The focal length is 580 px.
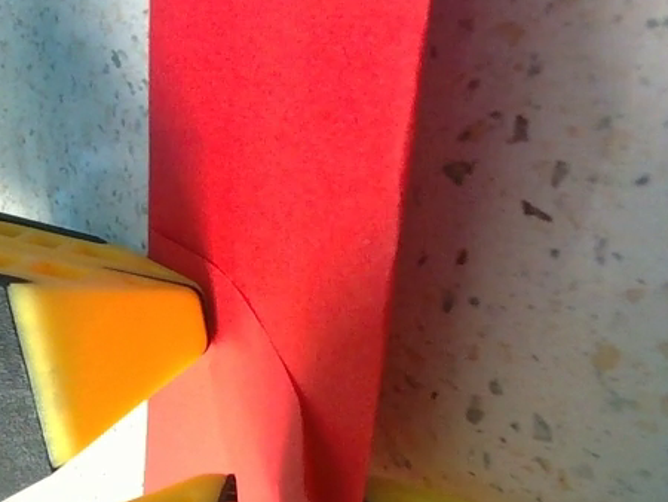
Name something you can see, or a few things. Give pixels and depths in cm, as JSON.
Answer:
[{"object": "paper", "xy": [279, 118], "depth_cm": 9.8}]

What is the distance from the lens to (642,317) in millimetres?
68

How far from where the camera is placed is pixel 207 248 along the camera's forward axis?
0.119 meters

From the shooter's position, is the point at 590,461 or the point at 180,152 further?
the point at 180,152

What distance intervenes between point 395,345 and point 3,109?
0.182 metres

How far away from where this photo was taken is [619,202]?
0.222 feet

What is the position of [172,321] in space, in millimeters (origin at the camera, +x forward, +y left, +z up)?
(116, 33, -14)

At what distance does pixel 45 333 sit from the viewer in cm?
9.6

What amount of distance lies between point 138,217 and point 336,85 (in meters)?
0.077

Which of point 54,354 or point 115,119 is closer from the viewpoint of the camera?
point 54,354

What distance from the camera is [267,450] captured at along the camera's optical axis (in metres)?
0.112

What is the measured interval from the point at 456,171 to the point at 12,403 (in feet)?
0.274

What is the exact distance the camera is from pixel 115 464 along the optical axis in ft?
0.609

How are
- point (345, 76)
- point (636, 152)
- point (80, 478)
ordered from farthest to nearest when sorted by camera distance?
1. point (80, 478)
2. point (345, 76)
3. point (636, 152)

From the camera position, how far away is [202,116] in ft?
0.375

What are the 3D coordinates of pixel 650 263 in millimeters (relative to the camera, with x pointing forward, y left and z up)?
(67, -35, -1)

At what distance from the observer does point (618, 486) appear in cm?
7.2

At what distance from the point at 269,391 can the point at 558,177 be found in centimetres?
6.4
